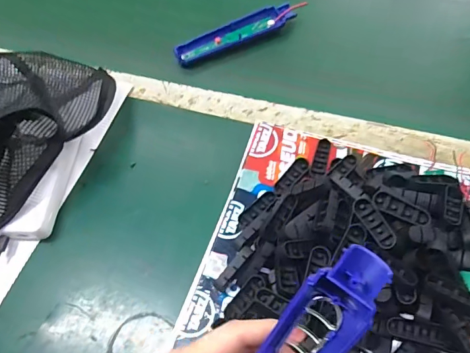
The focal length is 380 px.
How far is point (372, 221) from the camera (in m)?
0.322
